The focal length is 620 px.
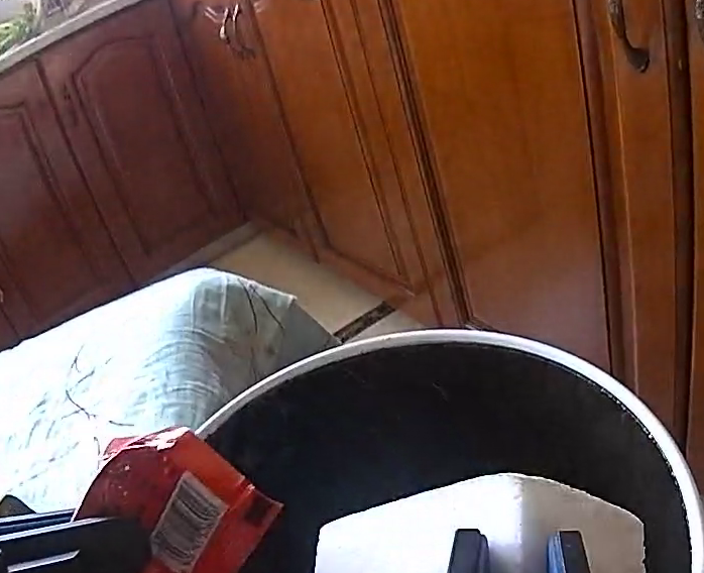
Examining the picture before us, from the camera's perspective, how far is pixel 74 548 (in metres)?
0.14

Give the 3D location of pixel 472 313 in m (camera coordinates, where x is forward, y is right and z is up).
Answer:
(0.892, 0.175, -0.039)

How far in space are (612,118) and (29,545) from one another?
0.51m

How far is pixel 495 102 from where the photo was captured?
2.011 ft

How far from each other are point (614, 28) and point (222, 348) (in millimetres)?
364

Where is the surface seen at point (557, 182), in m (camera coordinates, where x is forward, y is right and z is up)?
(0.592, 0.200, 0.108)

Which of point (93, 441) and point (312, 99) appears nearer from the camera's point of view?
point (93, 441)

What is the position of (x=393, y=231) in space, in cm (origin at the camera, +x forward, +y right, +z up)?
(98.5, 6.5, 8.7)

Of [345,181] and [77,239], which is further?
[77,239]

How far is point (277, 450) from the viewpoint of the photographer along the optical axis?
0.867 ft

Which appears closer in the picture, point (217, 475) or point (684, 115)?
point (217, 475)

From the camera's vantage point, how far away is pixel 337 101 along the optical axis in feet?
3.04

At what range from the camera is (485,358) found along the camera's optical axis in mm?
244

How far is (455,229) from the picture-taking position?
81.5cm

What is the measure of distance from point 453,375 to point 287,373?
2.79 inches

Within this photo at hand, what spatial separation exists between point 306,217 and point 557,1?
874 millimetres

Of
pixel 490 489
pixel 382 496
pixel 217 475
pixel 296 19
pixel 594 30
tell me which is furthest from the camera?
pixel 296 19

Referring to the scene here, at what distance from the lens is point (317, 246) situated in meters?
1.34

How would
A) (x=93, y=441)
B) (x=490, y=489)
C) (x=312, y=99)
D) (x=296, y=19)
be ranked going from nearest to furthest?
(x=490, y=489)
(x=93, y=441)
(x=296, y=19)
(x=312, y=99)

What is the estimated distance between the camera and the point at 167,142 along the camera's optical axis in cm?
157.0

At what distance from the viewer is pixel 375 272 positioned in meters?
1.13

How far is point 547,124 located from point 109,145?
1.26 m

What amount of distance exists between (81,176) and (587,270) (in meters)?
1.32
